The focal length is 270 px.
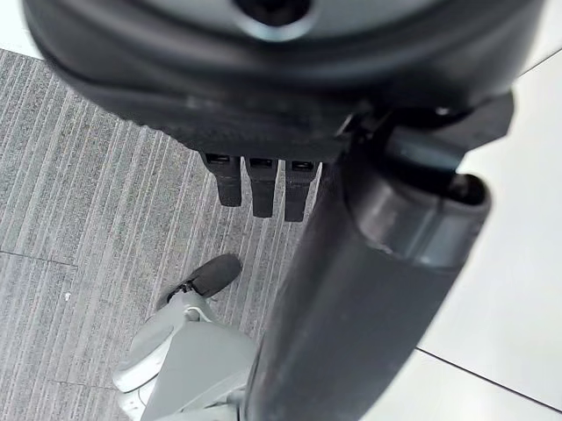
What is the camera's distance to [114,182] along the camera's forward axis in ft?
1.994

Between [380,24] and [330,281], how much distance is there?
50 mm

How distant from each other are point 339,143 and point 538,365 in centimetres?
36.0

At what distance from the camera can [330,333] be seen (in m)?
0.071

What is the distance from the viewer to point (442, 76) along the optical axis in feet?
0.157

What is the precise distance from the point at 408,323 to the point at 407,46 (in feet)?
0.193

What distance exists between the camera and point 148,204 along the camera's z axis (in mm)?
615

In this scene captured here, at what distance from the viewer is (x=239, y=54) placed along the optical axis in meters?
0.045

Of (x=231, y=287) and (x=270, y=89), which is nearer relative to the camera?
(x=270, y=89)

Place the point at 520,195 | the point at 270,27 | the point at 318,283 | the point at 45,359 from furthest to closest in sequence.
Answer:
the point at 45,359, the point at 520,195, the point at 318,283, the point at 270,27

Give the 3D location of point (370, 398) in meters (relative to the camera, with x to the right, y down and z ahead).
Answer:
(0.024, 0.056, 0.084)

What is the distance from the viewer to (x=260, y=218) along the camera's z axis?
2.157 ft

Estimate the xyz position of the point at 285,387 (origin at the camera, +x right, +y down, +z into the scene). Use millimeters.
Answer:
(-2, 54, 87)

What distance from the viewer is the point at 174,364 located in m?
0.227

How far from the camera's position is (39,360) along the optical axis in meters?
0.540

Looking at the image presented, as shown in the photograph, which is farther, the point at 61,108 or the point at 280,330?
the point at 61,108

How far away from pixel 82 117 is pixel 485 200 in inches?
31.52

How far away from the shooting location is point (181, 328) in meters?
0.282

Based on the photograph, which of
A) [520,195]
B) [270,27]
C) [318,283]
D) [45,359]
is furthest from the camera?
[45,359]

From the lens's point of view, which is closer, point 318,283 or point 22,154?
point 318,283

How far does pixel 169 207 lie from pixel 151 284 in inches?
7.01

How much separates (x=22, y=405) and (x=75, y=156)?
0.529 meters

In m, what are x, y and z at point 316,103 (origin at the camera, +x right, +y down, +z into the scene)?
(0.005, -0.023, 0.052)
